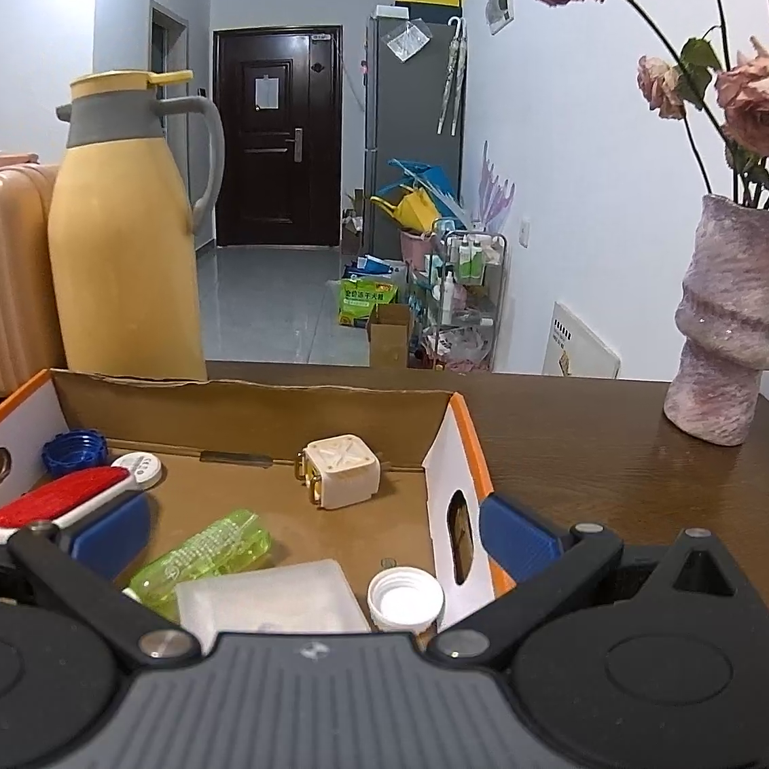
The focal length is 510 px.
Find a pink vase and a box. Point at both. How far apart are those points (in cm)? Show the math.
Pink vase: pixel (736, 313), depth: about 34.1 cm
Box: pixel (388, 325), depth: about 208.3 cm
Offset across the image: about 17.3 cm
Depth offset = 208.3 - 34.1 = 174.2 cm
Distance = sqrt(offset across the image^2 + depth offset^2) = sqrt(17.3^2 + 174.2^2) = 175.1 cm
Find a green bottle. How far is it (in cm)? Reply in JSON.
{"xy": [234, 543], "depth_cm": 26.8}
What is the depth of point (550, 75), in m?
1.29
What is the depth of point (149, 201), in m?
0.39
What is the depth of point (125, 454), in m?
0.39
